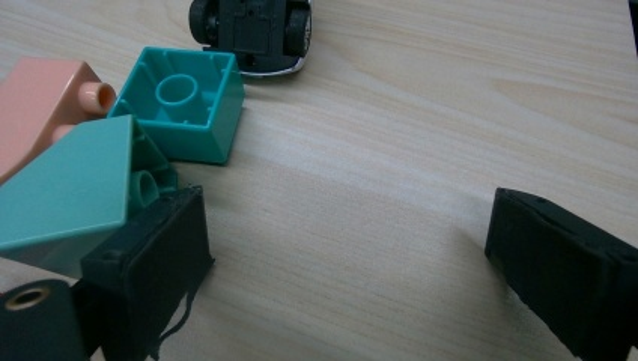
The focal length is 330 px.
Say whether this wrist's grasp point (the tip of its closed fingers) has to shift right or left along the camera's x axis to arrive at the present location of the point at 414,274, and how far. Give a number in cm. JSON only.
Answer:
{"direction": "right", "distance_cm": 2.0}

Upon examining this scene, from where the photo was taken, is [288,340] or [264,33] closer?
[288,340]

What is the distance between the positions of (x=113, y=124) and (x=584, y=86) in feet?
0.559

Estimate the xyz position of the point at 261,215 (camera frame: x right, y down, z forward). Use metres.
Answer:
(-0.019, 0.012, 0.106)

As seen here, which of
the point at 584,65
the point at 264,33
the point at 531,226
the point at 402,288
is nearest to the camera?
the point at 531,226

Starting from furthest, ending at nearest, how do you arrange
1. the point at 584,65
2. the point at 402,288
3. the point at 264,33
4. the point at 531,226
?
the point at 584,65
the point at 264,33
the point at 402,288
the point at 531,226

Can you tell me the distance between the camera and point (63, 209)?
73mm

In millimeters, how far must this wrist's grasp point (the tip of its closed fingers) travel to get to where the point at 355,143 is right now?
22

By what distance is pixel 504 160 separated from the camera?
0.116 metres

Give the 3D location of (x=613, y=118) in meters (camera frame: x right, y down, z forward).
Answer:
(0.113, -0.024, 0.125)

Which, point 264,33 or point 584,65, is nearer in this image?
point 264,33

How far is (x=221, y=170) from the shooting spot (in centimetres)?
11.5

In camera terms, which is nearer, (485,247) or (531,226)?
(531,226)

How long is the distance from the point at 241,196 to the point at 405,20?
11.3 centimetres

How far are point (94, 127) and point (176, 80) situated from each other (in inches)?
1.23

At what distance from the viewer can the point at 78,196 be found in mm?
74

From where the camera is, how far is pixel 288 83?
0.439 feet

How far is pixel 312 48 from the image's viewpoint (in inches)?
5.67

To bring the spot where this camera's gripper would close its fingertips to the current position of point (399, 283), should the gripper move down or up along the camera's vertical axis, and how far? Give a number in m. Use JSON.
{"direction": "down", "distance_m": 0.024}

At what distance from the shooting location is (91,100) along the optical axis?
3.69 inches

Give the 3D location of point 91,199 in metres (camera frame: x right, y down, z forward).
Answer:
(-0.052, 0.004, 0.074)

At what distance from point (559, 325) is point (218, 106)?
0.102 meters

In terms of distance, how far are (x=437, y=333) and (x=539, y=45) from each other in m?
0.133

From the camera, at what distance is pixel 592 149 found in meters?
0.118

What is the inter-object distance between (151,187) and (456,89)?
4.59 inches

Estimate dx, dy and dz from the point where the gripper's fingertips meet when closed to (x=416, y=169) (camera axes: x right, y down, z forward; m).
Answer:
(0.025, -0.010, 0.002)

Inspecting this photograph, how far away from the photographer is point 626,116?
0.411 feet
